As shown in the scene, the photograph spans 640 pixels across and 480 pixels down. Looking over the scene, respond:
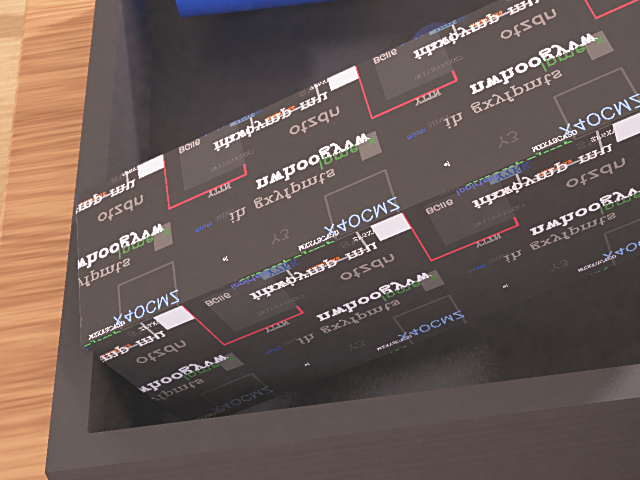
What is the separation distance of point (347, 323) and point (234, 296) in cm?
4.3

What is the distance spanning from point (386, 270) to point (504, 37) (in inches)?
3.14

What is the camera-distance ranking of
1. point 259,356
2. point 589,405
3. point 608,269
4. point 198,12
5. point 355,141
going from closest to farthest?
point 589,405, point 355,141, point 259,356, point 608,269, point 198,12

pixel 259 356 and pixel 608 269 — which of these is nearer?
pixel 259 356

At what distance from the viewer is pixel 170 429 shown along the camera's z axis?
0.28 meters

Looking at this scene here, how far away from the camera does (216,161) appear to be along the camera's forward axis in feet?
1.03

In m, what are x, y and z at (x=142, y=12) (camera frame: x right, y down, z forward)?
(-0.096, -0.123, 0.515)

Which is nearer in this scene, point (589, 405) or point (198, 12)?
point (589, 405)

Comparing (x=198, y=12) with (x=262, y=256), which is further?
(x=198, y=12)

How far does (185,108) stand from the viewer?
19.54 inches

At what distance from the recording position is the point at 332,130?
0.30 m

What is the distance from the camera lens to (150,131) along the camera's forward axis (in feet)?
1.59

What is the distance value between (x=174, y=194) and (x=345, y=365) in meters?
0.08

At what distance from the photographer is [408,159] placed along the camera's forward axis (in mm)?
281

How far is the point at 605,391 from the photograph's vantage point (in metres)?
0.27

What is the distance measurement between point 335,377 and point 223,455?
106 mm

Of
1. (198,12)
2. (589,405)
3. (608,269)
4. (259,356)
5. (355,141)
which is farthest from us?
(198,12)

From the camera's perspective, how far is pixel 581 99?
0.27m

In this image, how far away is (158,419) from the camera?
0.36 meters

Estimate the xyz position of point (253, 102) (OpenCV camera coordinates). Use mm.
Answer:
(-35, -72, 496)

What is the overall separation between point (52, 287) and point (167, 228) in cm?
13.4

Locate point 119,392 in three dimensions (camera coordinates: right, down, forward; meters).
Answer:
(-0.069, 0.053, 0.329)

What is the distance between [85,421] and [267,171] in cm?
9.4
